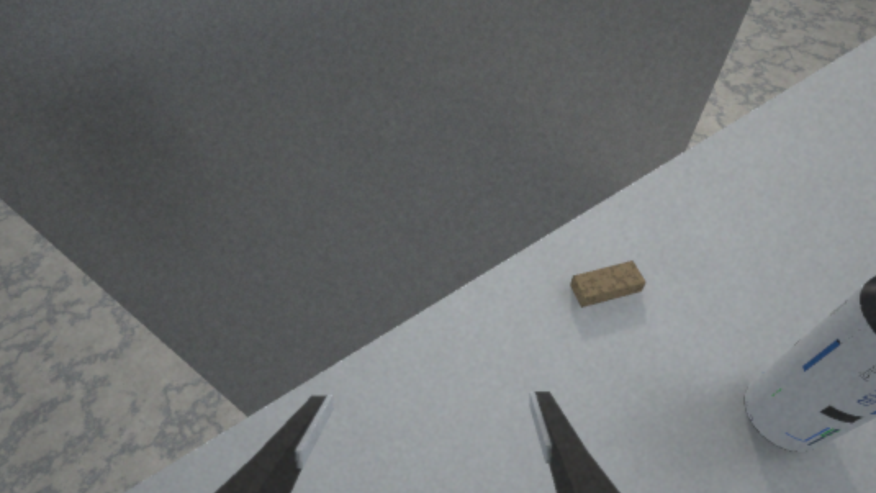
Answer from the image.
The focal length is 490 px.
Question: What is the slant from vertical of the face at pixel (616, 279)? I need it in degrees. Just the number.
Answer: 89

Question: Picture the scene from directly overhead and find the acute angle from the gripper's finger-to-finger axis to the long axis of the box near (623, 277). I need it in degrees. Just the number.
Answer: 15

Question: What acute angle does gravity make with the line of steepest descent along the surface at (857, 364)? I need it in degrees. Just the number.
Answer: 0

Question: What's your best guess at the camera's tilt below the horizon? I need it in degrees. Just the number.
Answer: 51

